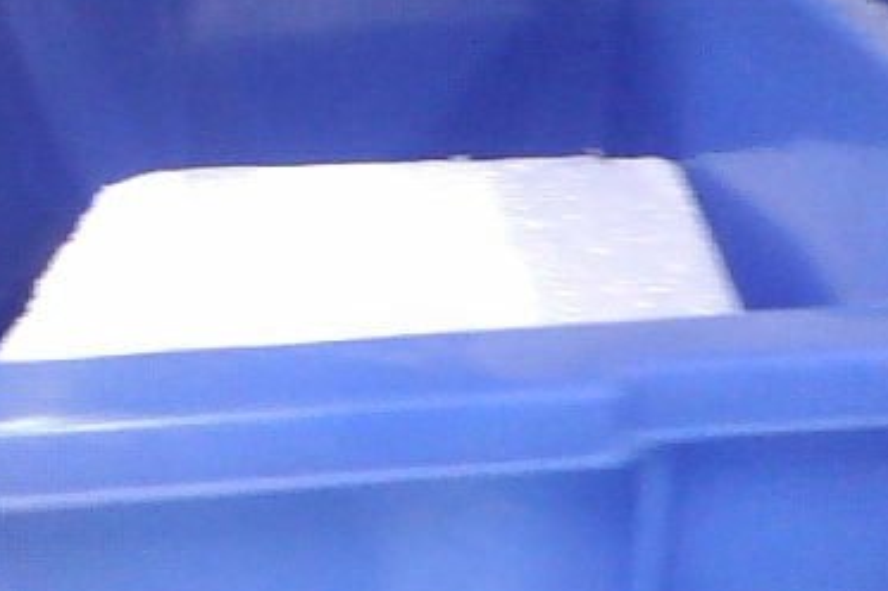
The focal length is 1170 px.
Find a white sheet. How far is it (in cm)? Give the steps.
Position in the image: (384, 249)
Opposite edges: (43, 269), (706, 226)
Size in pixels = √((706 − 43)² + (269 − 226)²) = 664 px
Real size ≈ 24.3 cm
Distance = focal length × real size ÷ size in pixels = 1170 × 24.3 ÷ 664 = 42.8 cm
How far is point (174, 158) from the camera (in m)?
0.624
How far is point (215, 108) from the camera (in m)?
0.612
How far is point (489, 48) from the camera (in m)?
0.601
